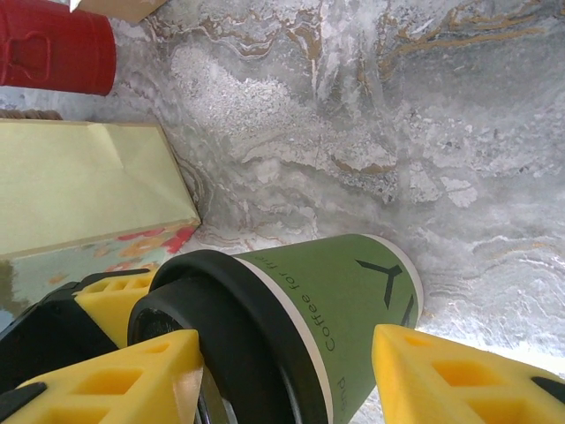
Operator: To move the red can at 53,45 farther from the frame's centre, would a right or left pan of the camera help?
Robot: right
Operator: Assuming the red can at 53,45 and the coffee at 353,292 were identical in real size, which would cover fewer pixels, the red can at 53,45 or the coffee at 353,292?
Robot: the red can
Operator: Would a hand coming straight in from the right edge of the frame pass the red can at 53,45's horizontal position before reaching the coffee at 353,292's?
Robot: no
